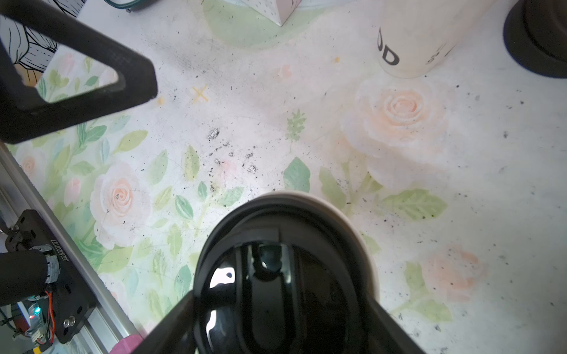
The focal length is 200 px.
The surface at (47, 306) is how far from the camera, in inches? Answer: That's 10 in.
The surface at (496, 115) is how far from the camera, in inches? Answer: That's 7 in.
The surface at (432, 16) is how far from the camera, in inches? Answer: That's 5 in.
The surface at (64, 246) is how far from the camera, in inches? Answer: That's 11 in.
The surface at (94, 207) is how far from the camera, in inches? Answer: That's 11 in.
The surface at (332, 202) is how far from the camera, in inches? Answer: That's 8 in.
